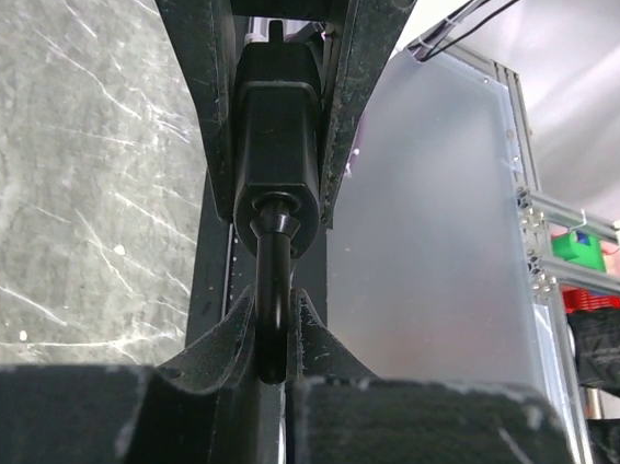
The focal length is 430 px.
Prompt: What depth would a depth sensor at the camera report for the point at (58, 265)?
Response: About 371 millimeters

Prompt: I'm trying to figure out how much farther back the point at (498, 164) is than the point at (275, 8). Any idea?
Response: About 611 millimeters

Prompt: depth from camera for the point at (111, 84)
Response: About 452 millimeters

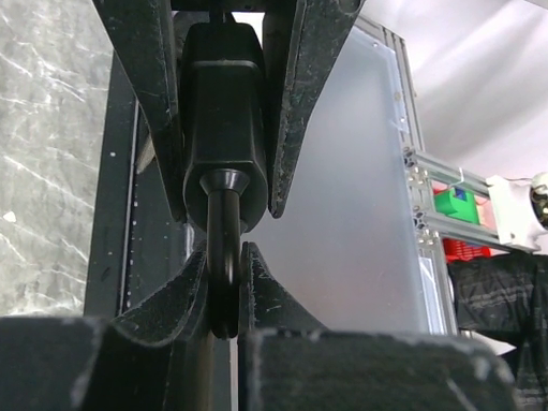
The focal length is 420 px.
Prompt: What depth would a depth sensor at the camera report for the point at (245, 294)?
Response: About 95 millimeters

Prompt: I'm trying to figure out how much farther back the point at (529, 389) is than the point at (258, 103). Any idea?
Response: About 673 millimeters

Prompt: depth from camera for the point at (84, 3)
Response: About 467 millimeters

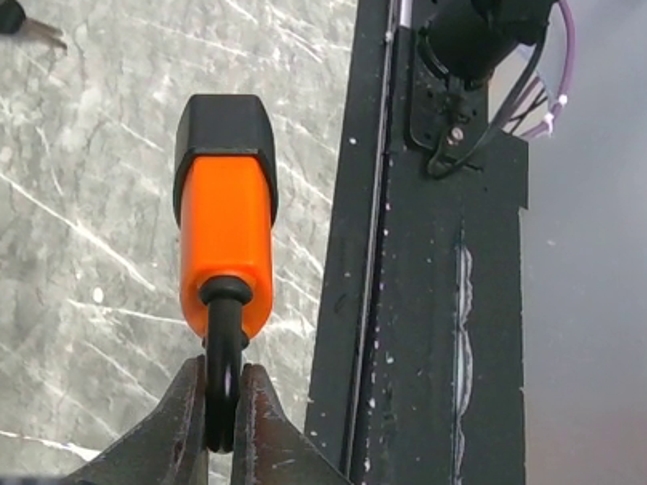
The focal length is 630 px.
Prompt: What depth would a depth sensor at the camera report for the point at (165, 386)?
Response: About 334 millimeters

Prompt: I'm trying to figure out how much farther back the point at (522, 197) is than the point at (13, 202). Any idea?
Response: About 176 millimeters

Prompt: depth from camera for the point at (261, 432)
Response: About 96 millimeters

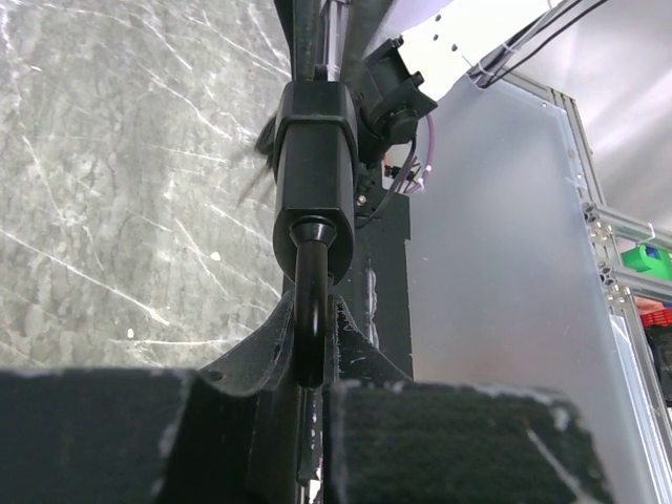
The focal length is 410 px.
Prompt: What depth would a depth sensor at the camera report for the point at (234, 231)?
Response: About 435 millimeters

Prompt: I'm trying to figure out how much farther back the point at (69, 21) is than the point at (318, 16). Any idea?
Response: About 314 millimeters

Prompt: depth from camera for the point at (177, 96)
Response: About 470 millimeters

